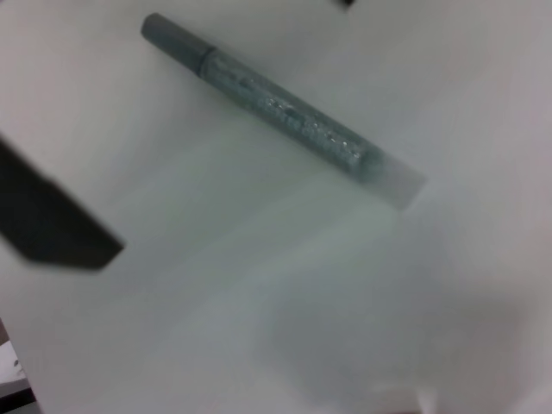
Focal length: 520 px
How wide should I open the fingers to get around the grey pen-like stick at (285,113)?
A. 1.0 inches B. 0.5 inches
B

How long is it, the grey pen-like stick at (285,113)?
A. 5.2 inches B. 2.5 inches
A

